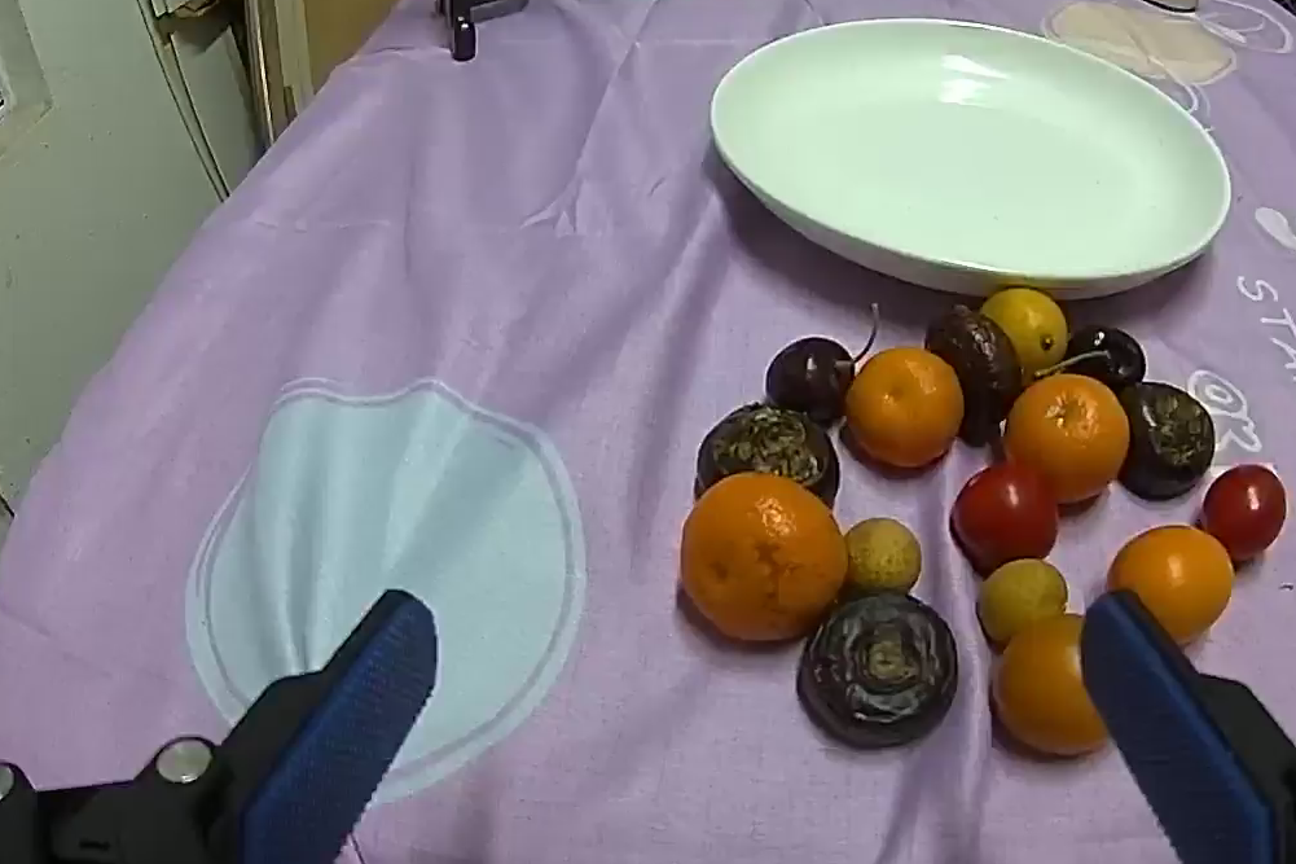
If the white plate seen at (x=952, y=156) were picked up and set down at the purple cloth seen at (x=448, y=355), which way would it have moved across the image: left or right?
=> left
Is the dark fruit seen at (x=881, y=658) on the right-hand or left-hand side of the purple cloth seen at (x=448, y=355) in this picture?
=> right
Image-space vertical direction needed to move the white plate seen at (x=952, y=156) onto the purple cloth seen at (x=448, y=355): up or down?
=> down
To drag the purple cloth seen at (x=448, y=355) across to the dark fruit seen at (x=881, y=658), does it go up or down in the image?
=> down
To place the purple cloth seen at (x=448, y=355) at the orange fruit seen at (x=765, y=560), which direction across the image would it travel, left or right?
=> right
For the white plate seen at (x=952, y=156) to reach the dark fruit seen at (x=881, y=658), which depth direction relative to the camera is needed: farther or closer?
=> closer
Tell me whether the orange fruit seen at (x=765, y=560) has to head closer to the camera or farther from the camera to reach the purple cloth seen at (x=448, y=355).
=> farther
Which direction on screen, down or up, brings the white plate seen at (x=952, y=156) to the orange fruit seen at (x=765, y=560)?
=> down
